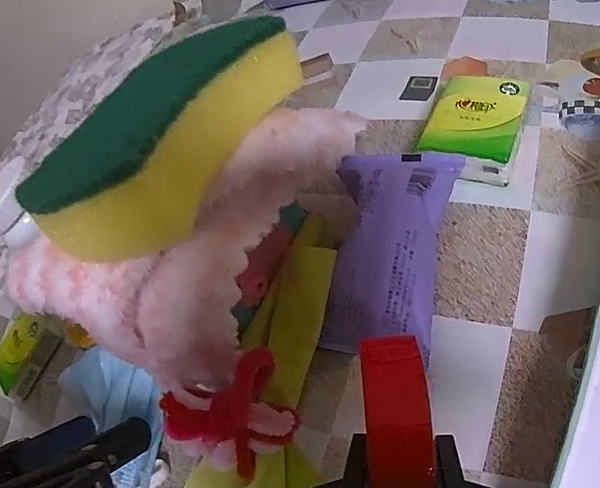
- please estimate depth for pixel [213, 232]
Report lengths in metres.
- 0.150 metres from the camera.
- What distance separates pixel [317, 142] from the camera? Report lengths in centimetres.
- Approximately 15.9 centimetres.
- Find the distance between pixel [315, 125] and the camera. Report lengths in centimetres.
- The depth is 15.9 centimetres.
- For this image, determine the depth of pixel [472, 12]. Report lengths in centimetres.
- The camera is 30.8 centimetres from pixel [472, 12].
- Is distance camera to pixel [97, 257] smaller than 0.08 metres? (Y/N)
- N.
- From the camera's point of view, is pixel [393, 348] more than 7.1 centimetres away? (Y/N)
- Y.
